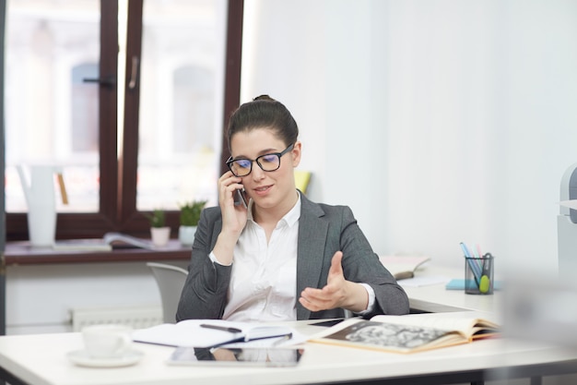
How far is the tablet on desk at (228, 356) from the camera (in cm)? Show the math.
Edges: (170, 356), (300, 358)
Physical size ≈ 28.4 cm
Size in pixels = √((300 − 170)² + (358 − 356)²) = 130 px
Focal length ≈ 1360 px
Distance from the camera = focal length × physical size ÷ size in pixels = 1360 × 28.4 ÷ 130 = 297.1 cm
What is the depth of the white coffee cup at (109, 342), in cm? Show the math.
Edges: (83, 341), (130, 340)
Physical size ≈ 10.0 cm
Size in pixels = √((130 − 83)² + (341 − 340)²) = 47 px
Distance from the camera = focal length × physical size ÷ size in pixels = 1360 × 10.0 ÷ 47 = 289.4 cm
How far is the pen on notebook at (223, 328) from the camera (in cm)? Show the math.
Edges: (200, 324), (242, 332)
Physical size ≈ 10.0 cm
Size in pixels = √((242 − 200)² + (332 − 324)²) = 43 px
Distance from the camera = focal length × physical size ÷ size in pixels = 1360 × 10.0 ÷ 43 = 316.3 cm
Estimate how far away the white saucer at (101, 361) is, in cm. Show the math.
Edges: (68, 358), (143, 357)
Physical size ≈ 15.8 cm
Size in pixels = √((143 − 68)² + (358 − 357)²) = 75 px
Distance from the camera = focal length × physical size ÷ size in pixels = 1360 × 15.8 ÷ 75 = 286.5 cm
